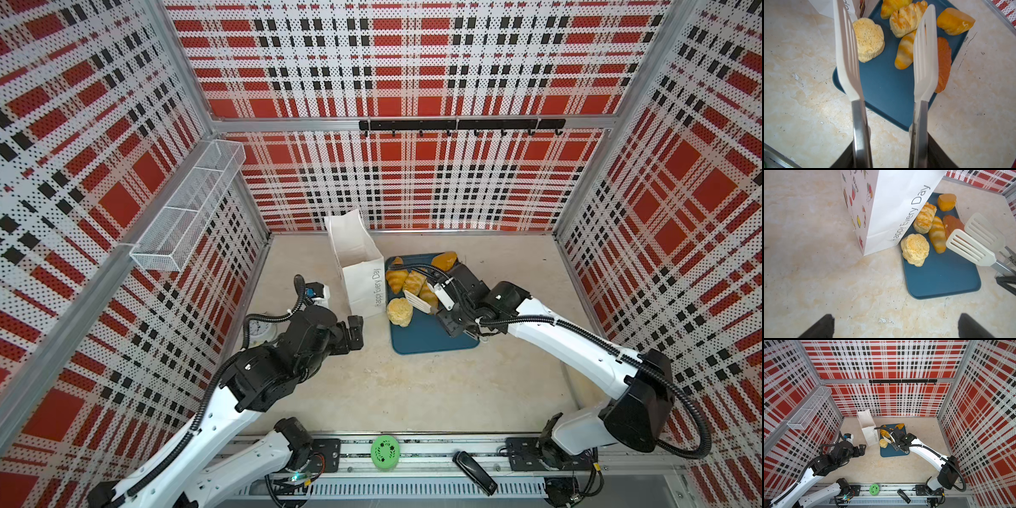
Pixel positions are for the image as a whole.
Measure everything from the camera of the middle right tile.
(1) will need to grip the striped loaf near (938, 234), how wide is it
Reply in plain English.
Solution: 5.6 cm or so.
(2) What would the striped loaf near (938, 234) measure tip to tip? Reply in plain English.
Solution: 12.7 cm.
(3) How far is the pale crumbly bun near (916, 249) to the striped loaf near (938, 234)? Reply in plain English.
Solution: Somewhere around 11.2 cm.
